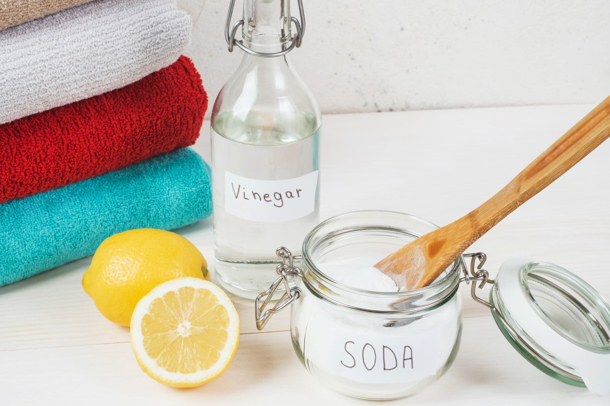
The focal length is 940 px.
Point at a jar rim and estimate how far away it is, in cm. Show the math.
Position in the image: (371, 292)
Endpoints: (303, 243), (458, 278)
Size in the image = √((458 − 303)² + (278 − 243)²) = 159 px
Real size ≈ 8.6 cm
Depth = focal length × real size ÷ size in the image = 940 × 8.6 ÷ 159 = 50.8 cm
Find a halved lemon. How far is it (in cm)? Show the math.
Position in the image: (185, 332)
Endpoints: (151, 377), (219, 287)
Size in the image = √((219 − 151)² + (377 − 287)²) = 113 px
Real size ≈ 6.4 cm
Depth = focal length × real size ÷ size in the image = 940 × 6.4 ÷ 113 = 53.2 cm
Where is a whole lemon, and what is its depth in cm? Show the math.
Position in the image: (137, 269)
Endpoints: (86, 292), (192, 244)
Size in the image = √((192 − 86)² + (292 − 244)²) = 116 px
Real size ≈ 7.1 cm
Depth = focal length × real size ÷ size in the image = 940 × 7.1 ÷ 116 = 57.5 cm
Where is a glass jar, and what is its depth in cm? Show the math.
Position in the image: (373, 319)
Endpoints: (336, 216), (405, 396)
Size in the image = √((405 − 336)² + (396 − 216)²) = 193 px
Real size ≈ 10.6 cm
Depth = focal length × real size ÷ size in the image = 940 × 10.6 ÷ 193 = 51.6 cm
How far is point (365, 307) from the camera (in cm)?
50.7
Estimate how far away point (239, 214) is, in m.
0.594
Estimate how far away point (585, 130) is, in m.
0.489
